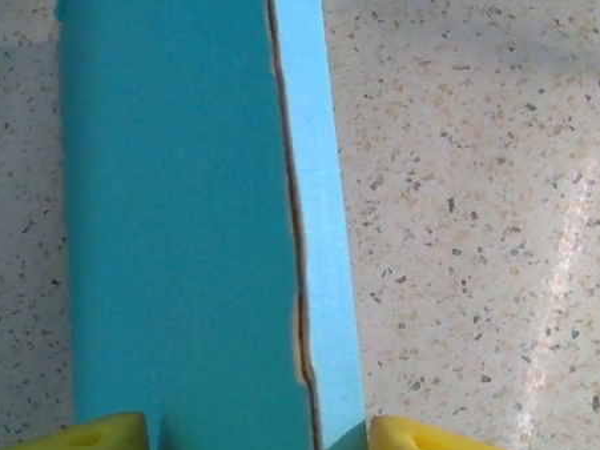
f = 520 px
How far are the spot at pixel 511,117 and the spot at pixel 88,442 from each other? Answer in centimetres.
18.8

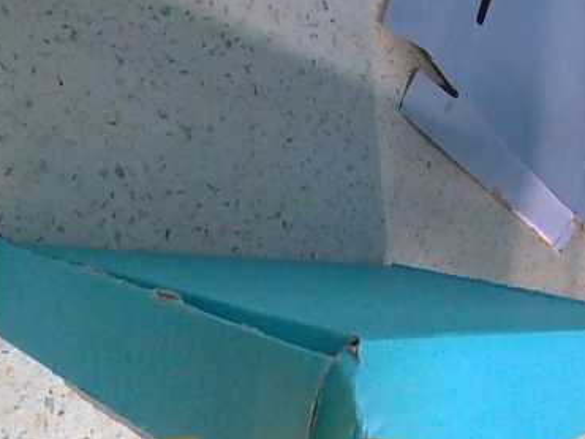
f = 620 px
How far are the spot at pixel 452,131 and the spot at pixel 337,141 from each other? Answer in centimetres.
8.9

